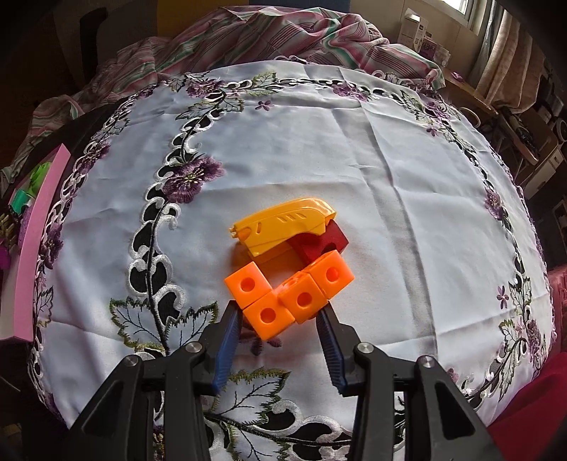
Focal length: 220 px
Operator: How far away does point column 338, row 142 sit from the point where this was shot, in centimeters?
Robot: 21.3 centimeters
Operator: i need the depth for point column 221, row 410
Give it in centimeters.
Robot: 10.5 centimeters
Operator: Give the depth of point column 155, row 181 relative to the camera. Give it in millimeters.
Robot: 185 millimeters
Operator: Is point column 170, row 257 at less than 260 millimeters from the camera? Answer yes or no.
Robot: yes
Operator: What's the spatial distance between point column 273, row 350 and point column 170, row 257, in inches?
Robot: 4.0 inches
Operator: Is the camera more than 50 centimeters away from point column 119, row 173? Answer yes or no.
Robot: no
